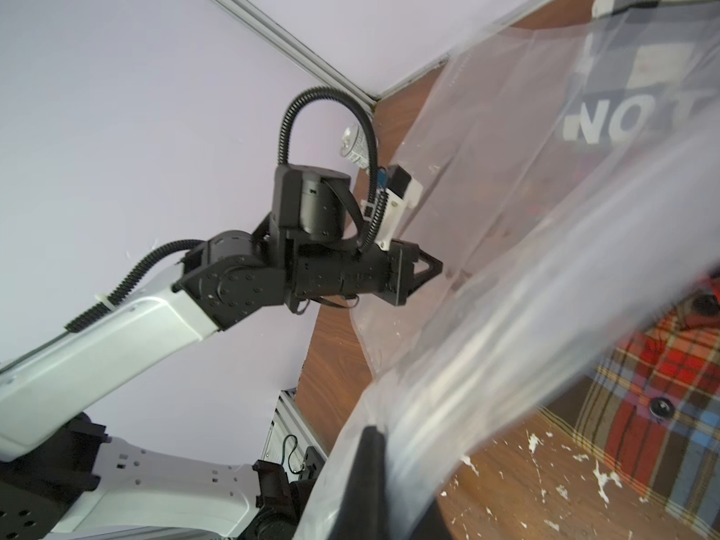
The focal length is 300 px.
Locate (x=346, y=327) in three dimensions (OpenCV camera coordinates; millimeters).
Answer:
(-28, 112, 630)

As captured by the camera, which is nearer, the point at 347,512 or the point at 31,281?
the point at 347,512

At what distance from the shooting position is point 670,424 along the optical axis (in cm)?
21.3

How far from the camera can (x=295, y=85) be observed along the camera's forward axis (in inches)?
28.54

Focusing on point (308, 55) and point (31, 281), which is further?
point (308, 55)

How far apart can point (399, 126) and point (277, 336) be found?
0.559 metres

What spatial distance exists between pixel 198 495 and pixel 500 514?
34.6cm

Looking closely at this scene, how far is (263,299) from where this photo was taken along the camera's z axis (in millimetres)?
275

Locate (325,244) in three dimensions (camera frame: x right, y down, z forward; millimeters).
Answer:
(-34, -23, 294)

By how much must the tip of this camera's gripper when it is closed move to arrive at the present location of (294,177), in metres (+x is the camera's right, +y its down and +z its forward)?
(-0.059, -0.124, 0.166)

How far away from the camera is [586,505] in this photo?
0.249 metres

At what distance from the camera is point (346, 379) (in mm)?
568

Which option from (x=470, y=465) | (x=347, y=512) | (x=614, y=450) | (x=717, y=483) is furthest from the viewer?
(x=470, y=465)

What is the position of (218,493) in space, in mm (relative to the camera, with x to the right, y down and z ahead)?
(-183, 270, 395)

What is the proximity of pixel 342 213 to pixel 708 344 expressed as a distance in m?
0.292

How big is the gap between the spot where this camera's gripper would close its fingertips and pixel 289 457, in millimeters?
663

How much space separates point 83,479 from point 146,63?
0.631 metres

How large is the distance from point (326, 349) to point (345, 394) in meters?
0.131

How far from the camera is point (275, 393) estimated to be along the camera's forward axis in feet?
2.543

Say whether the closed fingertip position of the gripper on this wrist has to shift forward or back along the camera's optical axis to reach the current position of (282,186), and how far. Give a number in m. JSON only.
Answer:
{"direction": "forward", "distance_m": 0.165}

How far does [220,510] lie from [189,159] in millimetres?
575

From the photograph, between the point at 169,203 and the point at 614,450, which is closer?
the point at 614,450

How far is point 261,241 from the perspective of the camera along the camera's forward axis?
0.954 ft

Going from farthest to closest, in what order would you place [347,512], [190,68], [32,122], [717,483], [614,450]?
[190,68], [32,122], [614,450], [717,483], [347,512]

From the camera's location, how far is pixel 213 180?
648mm

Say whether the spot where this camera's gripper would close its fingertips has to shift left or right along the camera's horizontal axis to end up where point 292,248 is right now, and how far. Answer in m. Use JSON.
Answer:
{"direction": "left", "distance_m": 0.065}

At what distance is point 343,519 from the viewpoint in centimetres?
6.4
